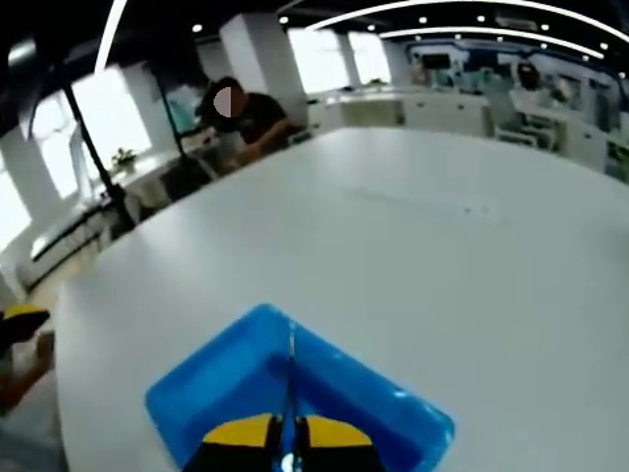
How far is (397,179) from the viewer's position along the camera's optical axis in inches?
20.66

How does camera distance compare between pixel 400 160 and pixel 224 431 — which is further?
pixel 400 160

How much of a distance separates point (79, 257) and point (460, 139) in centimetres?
402.9

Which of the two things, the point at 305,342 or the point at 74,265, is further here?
the point at 74,265

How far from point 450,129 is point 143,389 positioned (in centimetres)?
254.7

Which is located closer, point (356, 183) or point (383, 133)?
point (356, 183)

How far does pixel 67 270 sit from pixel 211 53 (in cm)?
362.8

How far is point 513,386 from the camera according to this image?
15.3 centimetres

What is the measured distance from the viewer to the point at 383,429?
150mm

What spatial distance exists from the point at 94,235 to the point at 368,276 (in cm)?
394.0

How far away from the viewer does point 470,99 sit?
194.2 centimetres

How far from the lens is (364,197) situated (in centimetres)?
48.3

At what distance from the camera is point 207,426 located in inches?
6.65

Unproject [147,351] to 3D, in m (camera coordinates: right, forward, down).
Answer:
(-0.190, 0.255, 0.127)

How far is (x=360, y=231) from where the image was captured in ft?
1.26

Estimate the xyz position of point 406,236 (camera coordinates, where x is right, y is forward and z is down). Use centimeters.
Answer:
(12.1, 35.3, -0.2)

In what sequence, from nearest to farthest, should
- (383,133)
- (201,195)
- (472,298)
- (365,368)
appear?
1. (365,368)
2. (472,298)
3. (201,195)
4. (383,133)

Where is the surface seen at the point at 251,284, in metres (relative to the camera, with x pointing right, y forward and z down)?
(-0.077, 0.328, 0.058)

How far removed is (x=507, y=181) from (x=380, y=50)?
6129mm

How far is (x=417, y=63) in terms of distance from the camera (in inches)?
152.16

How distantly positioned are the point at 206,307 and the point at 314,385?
175mm

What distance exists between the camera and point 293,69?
331.3 centimetres

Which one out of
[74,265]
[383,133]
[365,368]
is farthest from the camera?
[74,265]
